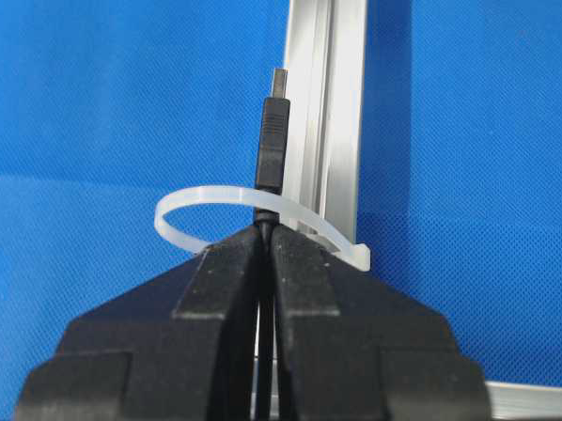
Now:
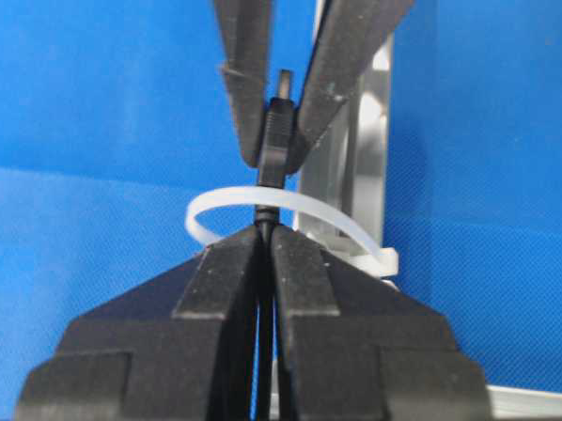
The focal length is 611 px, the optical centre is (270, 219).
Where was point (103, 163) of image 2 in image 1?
[78, 166]
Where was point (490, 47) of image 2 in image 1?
[463, 41]
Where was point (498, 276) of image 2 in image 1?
[474, 270]
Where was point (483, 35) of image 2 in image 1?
[456, 29]
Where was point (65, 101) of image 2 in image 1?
[38, 103]
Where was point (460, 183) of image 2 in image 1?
[436, 178]
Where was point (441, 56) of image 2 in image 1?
[415, 51]
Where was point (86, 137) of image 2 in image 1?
[60, 140]
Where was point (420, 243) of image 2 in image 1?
[396, 239]
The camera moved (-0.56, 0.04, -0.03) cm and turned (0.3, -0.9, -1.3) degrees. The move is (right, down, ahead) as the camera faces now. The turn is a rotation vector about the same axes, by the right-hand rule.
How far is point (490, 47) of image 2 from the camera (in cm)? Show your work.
Same point in image 1: (463, 41)
Lens distortion: small
Without the rotation = (463, 41) rotated by (-0.3, 0.9, 1.3) degrees = (477, 48)
Parallax in x = 477 - 490 = -13 px
Pixels from centre = 477 - 270 = 207 px
Depth = (focal length * move right - pixels from centre * move ahead) / parallax = (611 * (-0.56) - 207 * (-0.03)) / (-13) = (-342.16 - (-6.21)) / (-13) = -335.95 / (-13) = 25.8 cm
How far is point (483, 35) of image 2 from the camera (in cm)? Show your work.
Same point in image 1: (456, 29)
Lens distortion: small
Without the rotation = (456, 29) rotated by (-0.3, 0.9, 1.3) degrees = (470, 36)
Parallax in x = 470 - 483 = -13 px
Pixels from centre = 470 - 270 = 200 px
Depth = (focal length * move right - pixels from centre * move ahead) / parallax = (611 * (-0.56) - 200 * (-0.03)) / (-13) = (-342.16 - (-6)) / (-13) = -336.16 / (-13) = 25.9 cm
